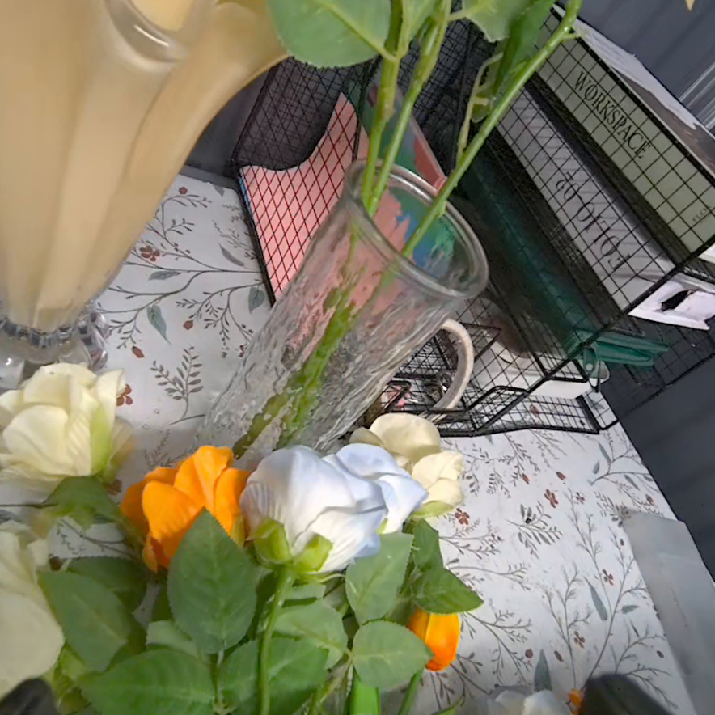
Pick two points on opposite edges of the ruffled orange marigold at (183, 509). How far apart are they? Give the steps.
Physical span ≈ 5.5 cm
Opposite edges: (140, 528), (245, 484)
Span in the image = √((245 − 140)² + (528 − 484)²) = 114 px
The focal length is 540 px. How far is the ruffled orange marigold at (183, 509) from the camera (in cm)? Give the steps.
Depth = focal length × physical span ÷ span in the image = 540 × 5.5 ÷ 114 = 26.1 cm
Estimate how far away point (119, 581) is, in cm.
27.6
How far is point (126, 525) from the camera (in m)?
0.28
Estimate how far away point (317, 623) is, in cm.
27.8
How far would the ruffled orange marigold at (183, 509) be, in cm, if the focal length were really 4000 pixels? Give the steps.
Depth = focal length × physical span ÷ span in the image = 4000 × 5.5 ÷ 114 = 193.0 cm
